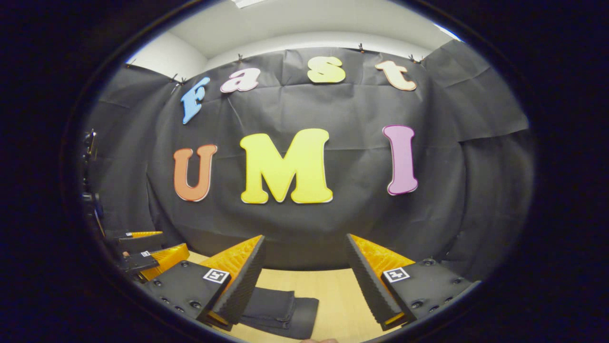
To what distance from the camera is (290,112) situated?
1.843 feet

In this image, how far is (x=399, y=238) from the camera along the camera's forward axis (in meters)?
0.540

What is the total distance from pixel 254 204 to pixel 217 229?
0.779ft

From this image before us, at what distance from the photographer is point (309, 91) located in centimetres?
57.3

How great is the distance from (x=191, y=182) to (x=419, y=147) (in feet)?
3.396

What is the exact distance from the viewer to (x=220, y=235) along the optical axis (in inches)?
21.16

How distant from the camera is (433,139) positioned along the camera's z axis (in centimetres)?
50.3

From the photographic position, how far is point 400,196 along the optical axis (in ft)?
1.734

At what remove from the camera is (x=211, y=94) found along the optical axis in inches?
22.16

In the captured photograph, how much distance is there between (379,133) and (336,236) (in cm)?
48.6

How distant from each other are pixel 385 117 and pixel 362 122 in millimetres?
119

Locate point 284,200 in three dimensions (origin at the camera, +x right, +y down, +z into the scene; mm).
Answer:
(-75, 101, 533)

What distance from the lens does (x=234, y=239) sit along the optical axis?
21.00 inches

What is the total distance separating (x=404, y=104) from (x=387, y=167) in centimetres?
36.7

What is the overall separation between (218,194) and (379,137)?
0.698m

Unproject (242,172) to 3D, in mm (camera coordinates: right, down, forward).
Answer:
(-243, -12, 549)

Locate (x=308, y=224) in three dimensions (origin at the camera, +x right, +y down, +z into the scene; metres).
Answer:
(0.008, 0.200, 0.524)

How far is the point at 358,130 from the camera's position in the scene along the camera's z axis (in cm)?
54.1
